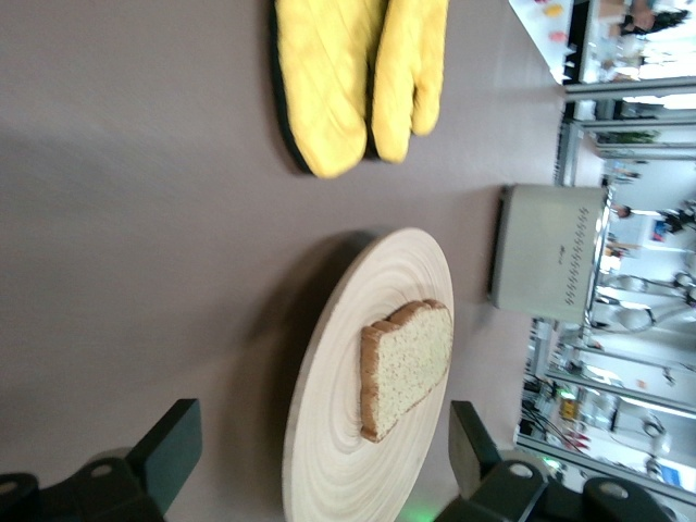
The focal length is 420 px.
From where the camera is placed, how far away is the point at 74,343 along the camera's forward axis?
18.7 cm

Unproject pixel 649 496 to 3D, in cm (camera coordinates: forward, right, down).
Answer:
(9.7, 6.9, 5.3)

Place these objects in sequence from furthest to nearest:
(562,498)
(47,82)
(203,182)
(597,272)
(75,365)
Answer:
(597,272)
(203,182)
(75,365)
(47,82)
(562,498)

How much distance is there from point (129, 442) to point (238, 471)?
0.096 metres

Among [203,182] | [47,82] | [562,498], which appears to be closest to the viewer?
[562,498]

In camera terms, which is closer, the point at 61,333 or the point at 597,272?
the point at 61,333

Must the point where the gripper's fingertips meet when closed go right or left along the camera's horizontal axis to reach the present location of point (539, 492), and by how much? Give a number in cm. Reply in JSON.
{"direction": "right", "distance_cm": 5.5}

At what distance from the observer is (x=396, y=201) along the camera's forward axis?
435 millimetres

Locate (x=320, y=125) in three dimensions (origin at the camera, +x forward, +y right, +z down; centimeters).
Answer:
(28.1, -2.1, -9.4)

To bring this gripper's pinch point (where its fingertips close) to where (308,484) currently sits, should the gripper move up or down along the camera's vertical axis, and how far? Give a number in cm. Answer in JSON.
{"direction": "down", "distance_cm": 9.7}

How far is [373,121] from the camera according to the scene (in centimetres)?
32.7

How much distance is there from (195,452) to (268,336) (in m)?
0.150

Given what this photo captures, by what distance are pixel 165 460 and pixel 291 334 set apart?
19.6 cm

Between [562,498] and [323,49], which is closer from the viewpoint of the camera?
[562,498]

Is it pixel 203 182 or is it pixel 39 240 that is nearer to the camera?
pixel 39 240

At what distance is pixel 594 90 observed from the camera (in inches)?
47.69

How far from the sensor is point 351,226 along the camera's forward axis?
1.213 feet

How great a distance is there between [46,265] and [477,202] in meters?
0.619

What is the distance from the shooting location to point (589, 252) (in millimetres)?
709

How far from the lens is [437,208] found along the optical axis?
53.7 centimetres

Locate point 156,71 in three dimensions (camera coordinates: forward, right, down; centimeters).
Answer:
(20.0, -9.4, -9.3)

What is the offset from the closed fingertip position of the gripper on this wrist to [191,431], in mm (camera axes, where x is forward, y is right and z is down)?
(-19, -45, -5)

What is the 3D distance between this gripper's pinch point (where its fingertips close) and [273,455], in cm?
18.4

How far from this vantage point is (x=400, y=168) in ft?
1.414

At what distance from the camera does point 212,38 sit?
0.224 meters

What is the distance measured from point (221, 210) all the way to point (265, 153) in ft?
0.166

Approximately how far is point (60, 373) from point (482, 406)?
0.895 m
